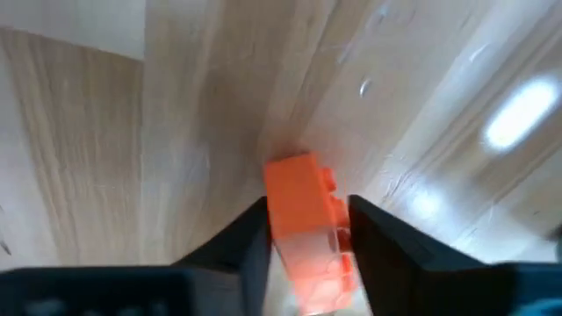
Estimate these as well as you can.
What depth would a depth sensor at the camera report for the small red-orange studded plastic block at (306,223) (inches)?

3.4 inches.

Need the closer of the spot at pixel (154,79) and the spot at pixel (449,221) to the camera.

The spot at pixel (154,79).

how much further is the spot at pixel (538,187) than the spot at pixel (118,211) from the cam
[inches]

1.3 inches.

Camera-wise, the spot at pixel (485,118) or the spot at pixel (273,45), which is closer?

The spot at pixel (273,45).

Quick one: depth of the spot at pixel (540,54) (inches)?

3.7 inches.

